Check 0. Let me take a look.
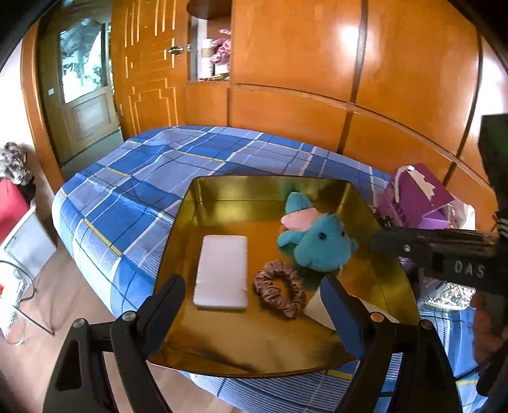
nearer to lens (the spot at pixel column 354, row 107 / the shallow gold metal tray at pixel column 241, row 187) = shallow gold metal tray at pixel column 241, row 187
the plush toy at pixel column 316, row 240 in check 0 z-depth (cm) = 22
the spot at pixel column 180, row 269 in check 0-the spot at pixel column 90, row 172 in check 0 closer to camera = spot at pixel column 180, row 269 in check 0
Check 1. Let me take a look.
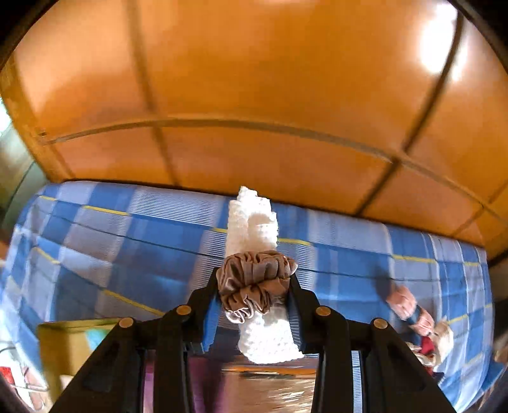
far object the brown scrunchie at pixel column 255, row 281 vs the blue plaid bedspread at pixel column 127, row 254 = blue plaid bedspread
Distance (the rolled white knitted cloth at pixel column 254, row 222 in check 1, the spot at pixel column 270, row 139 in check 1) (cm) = 16
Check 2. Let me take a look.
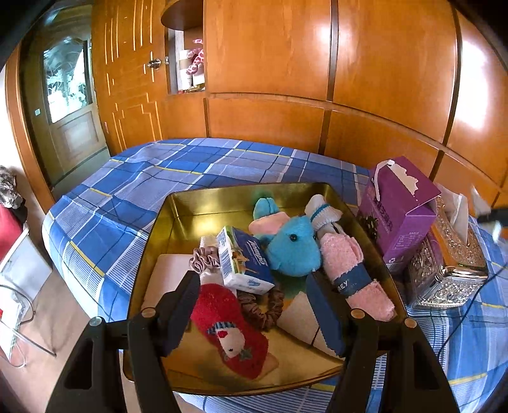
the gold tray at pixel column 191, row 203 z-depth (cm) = 32
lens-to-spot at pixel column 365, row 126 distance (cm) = 43
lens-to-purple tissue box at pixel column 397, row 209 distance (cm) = 17
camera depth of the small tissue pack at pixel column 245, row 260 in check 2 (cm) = 19
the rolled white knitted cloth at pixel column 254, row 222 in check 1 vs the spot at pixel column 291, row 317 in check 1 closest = spot at pixel column 291, row 317 in check 1
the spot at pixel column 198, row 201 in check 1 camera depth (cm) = 35
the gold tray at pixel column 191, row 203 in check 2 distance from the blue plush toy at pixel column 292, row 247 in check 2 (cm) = 19
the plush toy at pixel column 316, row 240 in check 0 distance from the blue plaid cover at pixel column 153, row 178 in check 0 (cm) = 37
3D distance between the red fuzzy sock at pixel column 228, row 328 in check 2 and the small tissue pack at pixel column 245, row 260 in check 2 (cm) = 7
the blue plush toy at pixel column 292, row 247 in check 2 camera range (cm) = 21
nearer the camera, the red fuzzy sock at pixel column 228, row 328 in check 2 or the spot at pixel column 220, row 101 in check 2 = red fuzzy sock at pixel column 228, row 328 in check 2
